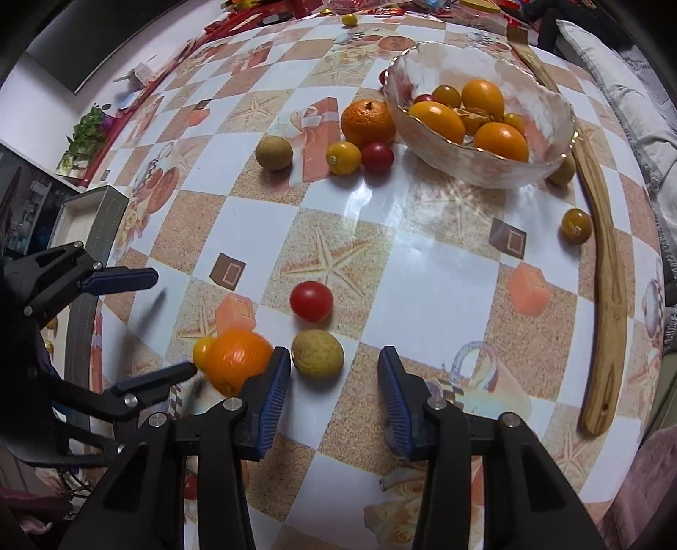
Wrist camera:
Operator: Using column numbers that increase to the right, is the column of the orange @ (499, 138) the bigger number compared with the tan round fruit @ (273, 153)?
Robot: yes
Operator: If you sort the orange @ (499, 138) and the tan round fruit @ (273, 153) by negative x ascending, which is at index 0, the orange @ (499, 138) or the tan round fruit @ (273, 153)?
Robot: the orange
